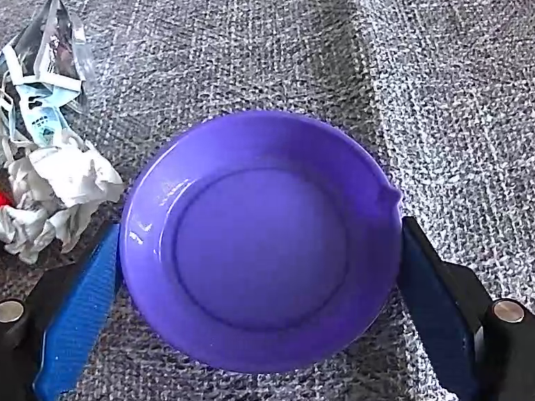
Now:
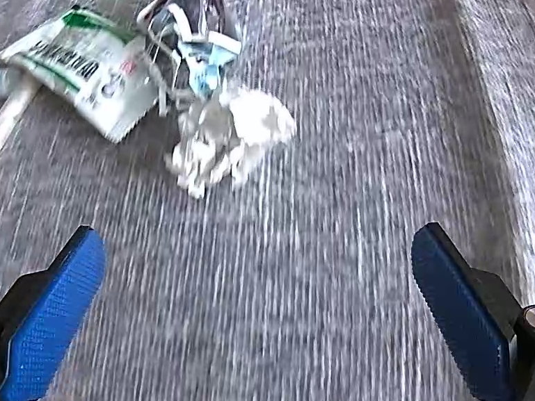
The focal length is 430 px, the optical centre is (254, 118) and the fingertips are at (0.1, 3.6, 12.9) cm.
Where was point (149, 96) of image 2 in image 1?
[0, 149]
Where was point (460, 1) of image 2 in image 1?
[356, 1]
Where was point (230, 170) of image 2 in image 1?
[55, 235]
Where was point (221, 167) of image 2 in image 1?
[45, 232]
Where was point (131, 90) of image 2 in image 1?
out of view
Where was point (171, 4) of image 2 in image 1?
[9, 45]
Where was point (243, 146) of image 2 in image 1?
[65, 208]
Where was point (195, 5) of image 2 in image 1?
[43, 42]
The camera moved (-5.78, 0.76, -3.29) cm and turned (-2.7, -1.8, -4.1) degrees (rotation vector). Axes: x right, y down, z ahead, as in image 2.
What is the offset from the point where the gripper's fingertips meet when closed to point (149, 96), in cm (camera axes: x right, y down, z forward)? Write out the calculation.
Same point in image 1: (0, 149)
Lens distortion: too large to triangulate
Estimated depth: about 21.1 cm
Right of the camera = (x - centre x) * depth / focal length = (149 - 254) * 21.1 / 430 = -5.2 cm
Down from the camera = (y - centre y) * depth / focal length = (96 - 118) * 21.1 / 430 = -1.1 cm
Offset = (right, down, depth) - fingertips = (-5.2, -1.1, 21.1) - (0.1, 3.6, 12.9) = (-5.3, -4.7, 8.2) cm
Between the fingers? no
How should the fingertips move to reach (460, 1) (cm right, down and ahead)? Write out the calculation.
Same point in image 1: (356, 1)
Lens distortion: too large to triangulate
Estimated depth: about 20.7 cm
Right of the camera: about 11.2 cm
Down from the camera: about -6.3 cm
Offset = (right, down, depth) - fingertips = (11.2, -6.3, 20.7) - (0.1, 3.6, 12.9) = (11.1, -9.9, 7.8) cm
Between the fingers? no
